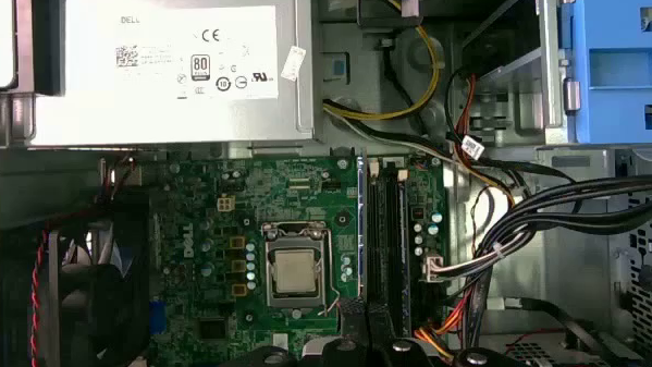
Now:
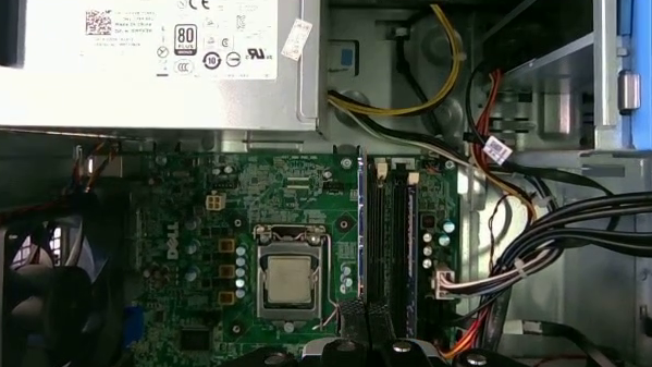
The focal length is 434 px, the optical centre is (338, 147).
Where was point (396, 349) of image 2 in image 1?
on the gripper
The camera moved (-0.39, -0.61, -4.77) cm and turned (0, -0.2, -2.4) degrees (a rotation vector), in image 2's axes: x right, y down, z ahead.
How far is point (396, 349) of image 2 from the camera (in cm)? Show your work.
Same point in image 1: it moves with the camera, so can't triangulate
Estimated depth ≈ 11.0 cm
